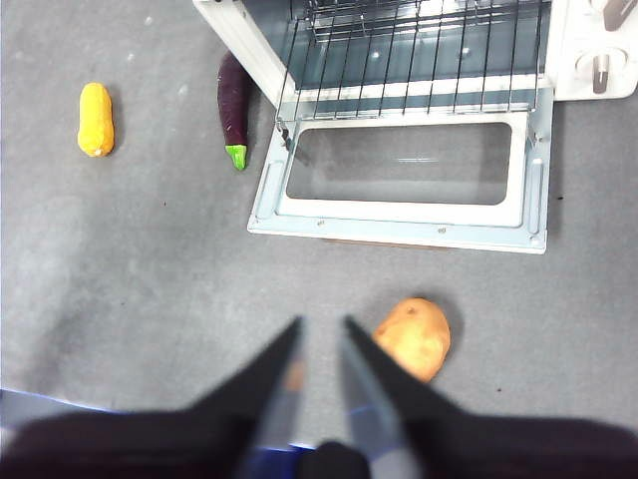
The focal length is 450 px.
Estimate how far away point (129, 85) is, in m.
0.680
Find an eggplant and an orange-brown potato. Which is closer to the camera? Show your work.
Eggplant: at (233, 80), depth ≈ 56.3 cm
Orange-brown potato: at (413, 334), depth ≈ 38.0 cm
Depths: 38.0 < 56.3
Answer: orange-brown potato
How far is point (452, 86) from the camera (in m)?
0.441
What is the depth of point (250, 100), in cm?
58.8
